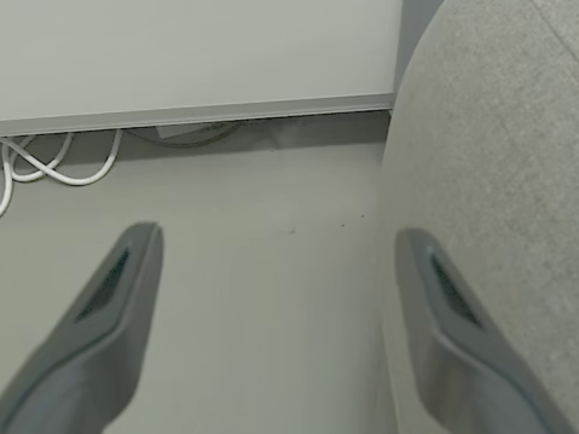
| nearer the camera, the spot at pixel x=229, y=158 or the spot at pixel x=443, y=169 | the spot at pixel x=443, y=169 |
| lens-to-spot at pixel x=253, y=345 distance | 0.515 metres |
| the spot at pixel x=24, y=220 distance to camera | 0.630 metres |
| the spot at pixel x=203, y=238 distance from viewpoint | 0.608 metres |
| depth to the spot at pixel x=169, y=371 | 0.496 metres |
